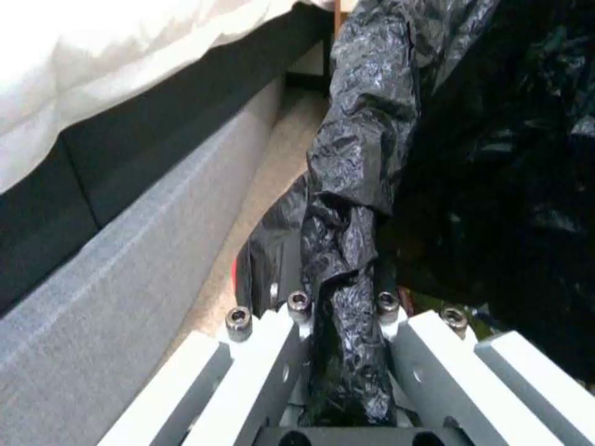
Q1. Tell me the distance between the camera and pixel (259, 109). Tell me briefly.
A1. Pixel (259, 109) lies at roughly 78.8 cm from the camera.

Q2. how far pixel (139, 29) from pixel (259, 109)
Tell me briefly.
A2. The 3D distance between pixel (139, 29) and pixel (259, 109) comes to 49.0 cm.

Q3. Give an estimate of the distance between pixel (250, 128) and pixel (133, 145). Use a full sentence.
A3. Measured in 3D, the distance from pixel (250, 128) to pixel (133, 145) is 35.9 cm.

Q4. I need the depth offset of pixel (92, 327) relative to pixel (139, 29), please. Use a full sentence.
A4. From the camera, pixel (92, 327) is more distant than pixel (139, 29) by 4.8 cm.

